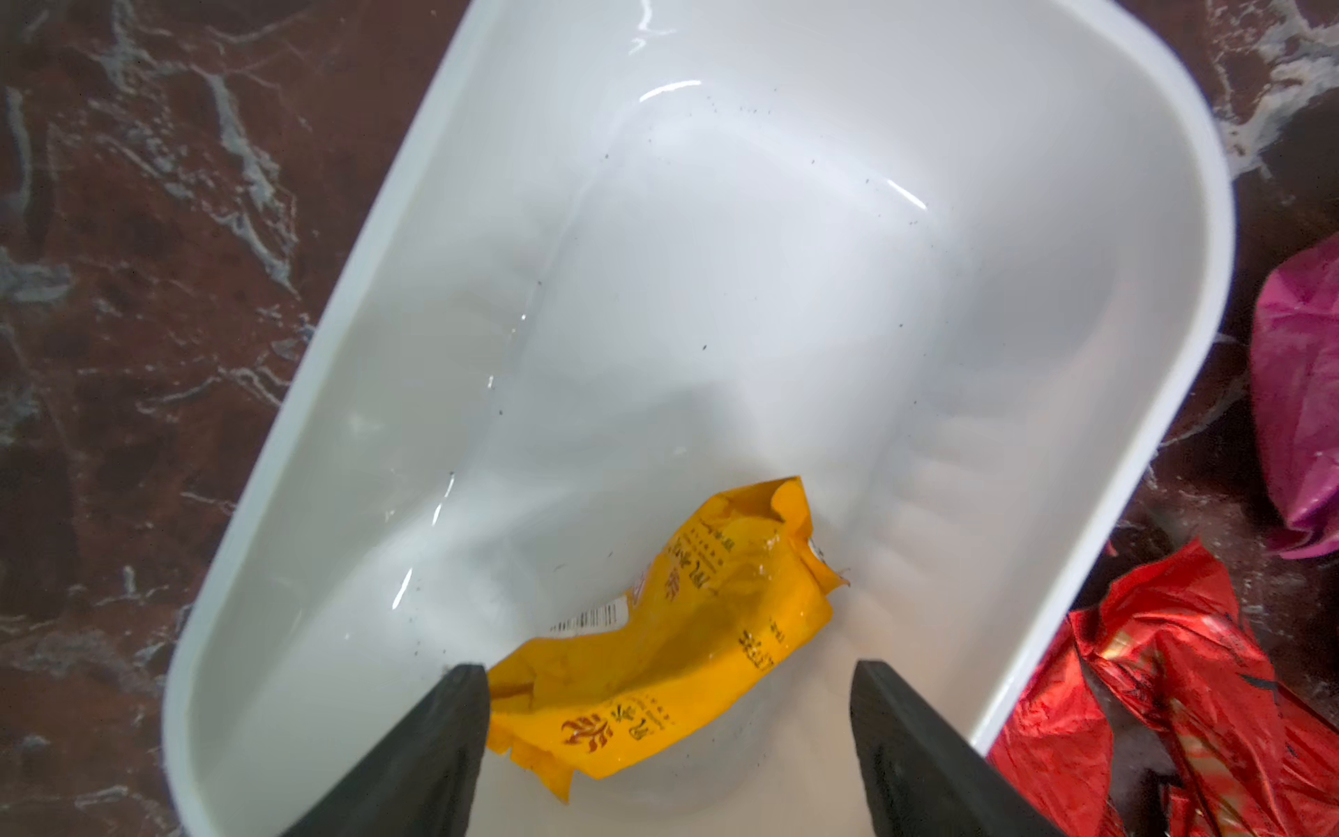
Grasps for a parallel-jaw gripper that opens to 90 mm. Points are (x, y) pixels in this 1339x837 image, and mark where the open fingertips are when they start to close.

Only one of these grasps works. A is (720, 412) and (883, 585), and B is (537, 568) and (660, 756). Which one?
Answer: B

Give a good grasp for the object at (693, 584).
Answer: [[590, 504], [750, 734]]

